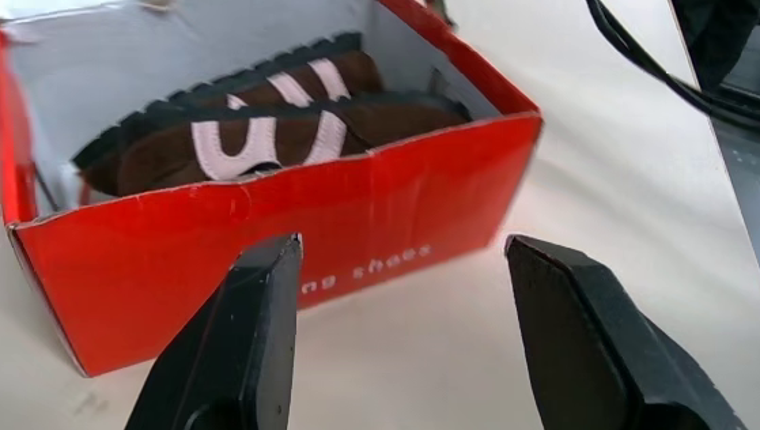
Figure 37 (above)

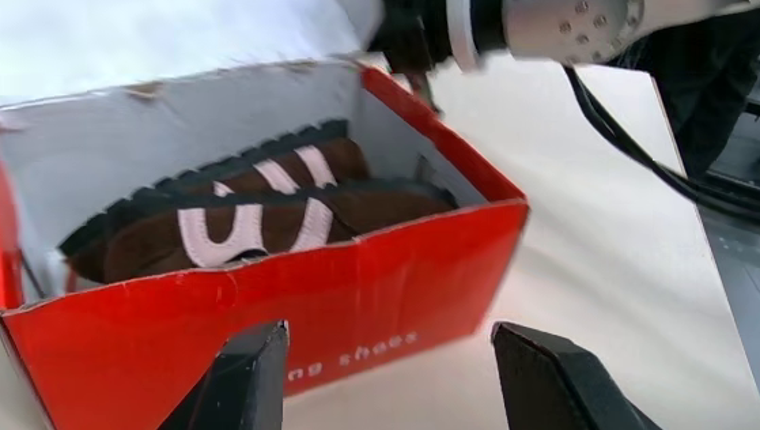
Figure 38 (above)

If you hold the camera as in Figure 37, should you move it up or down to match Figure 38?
up
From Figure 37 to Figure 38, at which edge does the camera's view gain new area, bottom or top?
top
